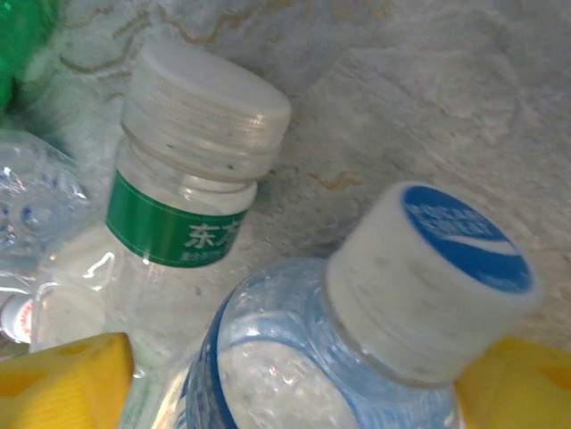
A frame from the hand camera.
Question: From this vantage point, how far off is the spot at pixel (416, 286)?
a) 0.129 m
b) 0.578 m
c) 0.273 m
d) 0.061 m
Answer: d

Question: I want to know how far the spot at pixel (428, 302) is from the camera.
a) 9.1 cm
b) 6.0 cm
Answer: b

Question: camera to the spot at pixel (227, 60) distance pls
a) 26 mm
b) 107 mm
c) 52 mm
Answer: b

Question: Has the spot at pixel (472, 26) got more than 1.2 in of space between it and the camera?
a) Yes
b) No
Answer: a

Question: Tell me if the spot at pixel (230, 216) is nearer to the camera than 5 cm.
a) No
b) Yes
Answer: a

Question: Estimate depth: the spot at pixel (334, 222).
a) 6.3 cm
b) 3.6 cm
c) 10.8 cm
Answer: c

